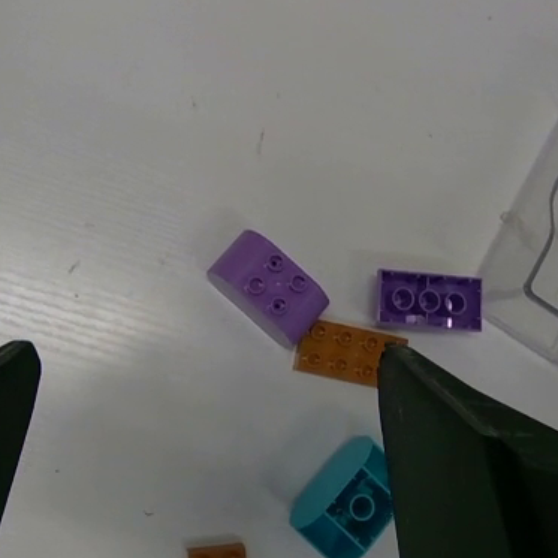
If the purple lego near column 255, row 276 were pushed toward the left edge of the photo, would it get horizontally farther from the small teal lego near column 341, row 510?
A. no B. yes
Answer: B.
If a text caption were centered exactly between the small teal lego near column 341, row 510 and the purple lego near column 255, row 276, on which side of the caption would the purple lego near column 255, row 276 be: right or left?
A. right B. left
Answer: B.
